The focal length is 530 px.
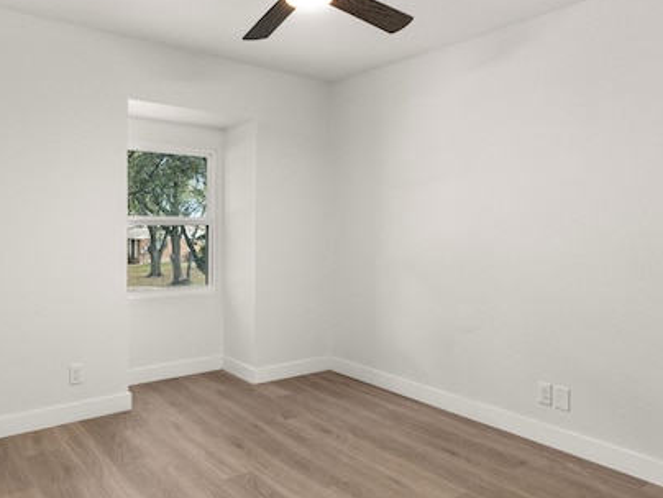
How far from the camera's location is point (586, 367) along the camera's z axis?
308cm

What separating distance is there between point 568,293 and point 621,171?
2.37 ft

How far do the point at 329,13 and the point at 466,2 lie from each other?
79 centimetres

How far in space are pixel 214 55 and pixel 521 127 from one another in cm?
223

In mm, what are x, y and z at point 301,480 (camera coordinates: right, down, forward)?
(-156, 1139, 2705)

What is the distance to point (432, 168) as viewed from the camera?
3.86 metres

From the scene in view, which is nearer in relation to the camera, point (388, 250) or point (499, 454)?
point (499, 454)

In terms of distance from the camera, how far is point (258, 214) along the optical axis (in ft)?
14.1

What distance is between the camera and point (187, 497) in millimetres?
2507

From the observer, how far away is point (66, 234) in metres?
3.30

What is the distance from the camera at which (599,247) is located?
301cm

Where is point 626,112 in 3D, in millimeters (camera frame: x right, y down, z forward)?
(1536, -720, 2876)

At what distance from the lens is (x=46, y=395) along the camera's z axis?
3.27 meters

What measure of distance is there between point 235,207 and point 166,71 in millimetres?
1275

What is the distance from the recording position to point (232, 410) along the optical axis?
12.0 ft

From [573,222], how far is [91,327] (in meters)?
3.03

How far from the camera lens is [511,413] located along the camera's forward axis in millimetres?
3433

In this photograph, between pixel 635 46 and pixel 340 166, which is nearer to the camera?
pixel 635 46

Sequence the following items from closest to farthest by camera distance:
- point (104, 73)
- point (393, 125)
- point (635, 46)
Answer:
point (635, 46), point (104, 73), point (393, 125)

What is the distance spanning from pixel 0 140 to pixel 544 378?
138 inches

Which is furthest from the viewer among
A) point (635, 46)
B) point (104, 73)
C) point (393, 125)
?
point (393, 125)

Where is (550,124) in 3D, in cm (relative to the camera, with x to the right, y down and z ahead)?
(128, -74, 319)

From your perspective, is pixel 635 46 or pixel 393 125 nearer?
pixel 635 46
